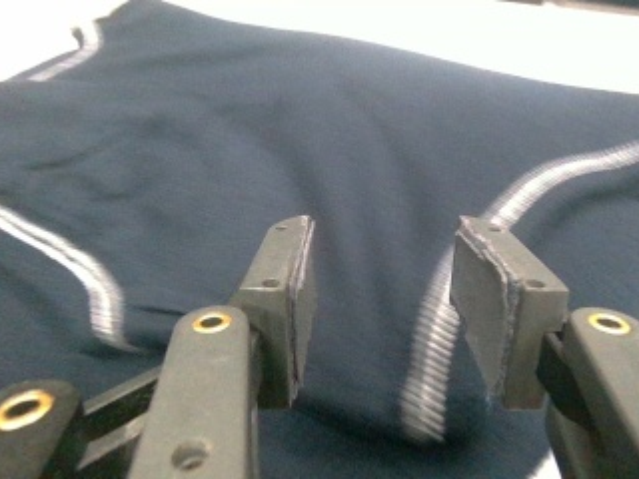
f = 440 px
Prompt: Quick one: depth of the surface at x=594, y=56? (Unit: m) Answer in JSON.
Response: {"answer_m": 0.356}

Prompt: Depth of the surface at x=382, y=228 from the viewer? (Unit: m) Answer in JSON.
Response: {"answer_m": 0.208}

Prompt: closest to cam between the surface at x=498, y=290 and the surface at x=394, y=202? Answer in JSON.
Response: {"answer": "surface at x=498, y=290"}

Prompt: What is the distance between the camera and the surface at x=236, y=338? (Unit: m) Answer in JSON.
Response: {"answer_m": 0.068}

Prompt: I'd like the distance from the camera to the surface at x=520, y=356. (Unit: m) Answer in JSON.
Response: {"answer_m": 0.074}

Prompt: Give an estimate of the distance between the surface at x=382, y=228 and the surface at x=516, y=262. (Unit: m) Answer in JSON.
Response: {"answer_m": 0.128}

Prompt: Is the surface at x=516, y=262 in excess of 0.13 meters from the lens? Answer in JSON.
Response: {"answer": false}

